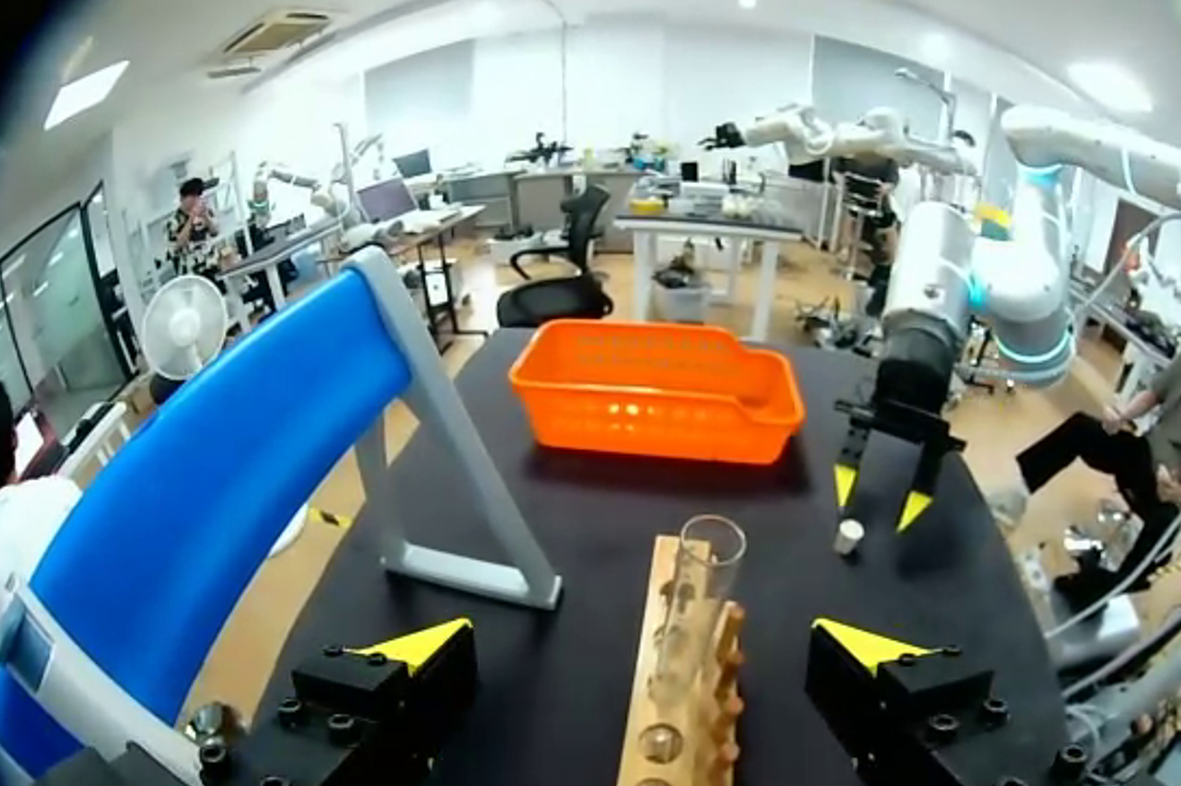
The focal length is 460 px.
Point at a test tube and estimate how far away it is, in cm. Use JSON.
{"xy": [710, 554], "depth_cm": 15.0}
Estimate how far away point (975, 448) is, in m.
1.73
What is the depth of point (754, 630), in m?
0.33
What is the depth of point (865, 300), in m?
2.15
